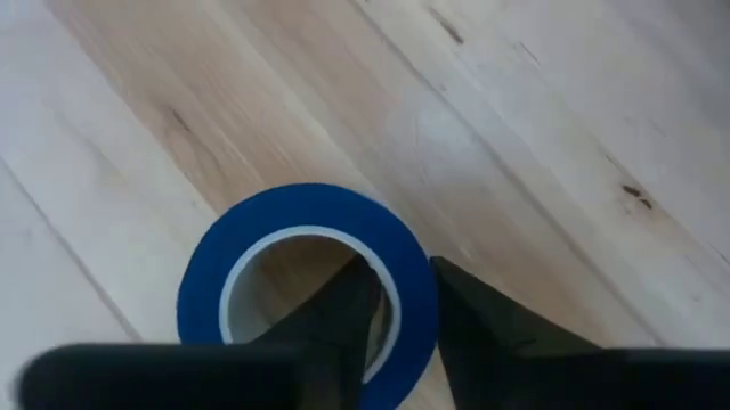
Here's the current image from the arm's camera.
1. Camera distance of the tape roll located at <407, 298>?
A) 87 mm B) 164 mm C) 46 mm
A
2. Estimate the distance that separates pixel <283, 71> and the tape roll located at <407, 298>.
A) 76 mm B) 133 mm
A
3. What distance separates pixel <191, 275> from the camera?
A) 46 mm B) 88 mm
B
